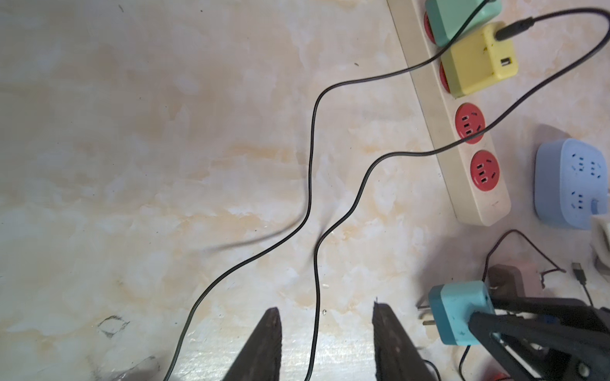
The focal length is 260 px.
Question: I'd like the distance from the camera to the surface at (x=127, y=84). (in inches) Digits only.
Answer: 7.2

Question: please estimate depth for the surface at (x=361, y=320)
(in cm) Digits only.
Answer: 22.6

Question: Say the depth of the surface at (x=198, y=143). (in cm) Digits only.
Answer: 19.4

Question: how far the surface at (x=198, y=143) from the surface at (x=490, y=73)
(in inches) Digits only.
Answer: 8.8

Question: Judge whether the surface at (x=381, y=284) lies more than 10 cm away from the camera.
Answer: Yes.

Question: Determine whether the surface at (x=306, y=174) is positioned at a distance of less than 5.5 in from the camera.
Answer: No.

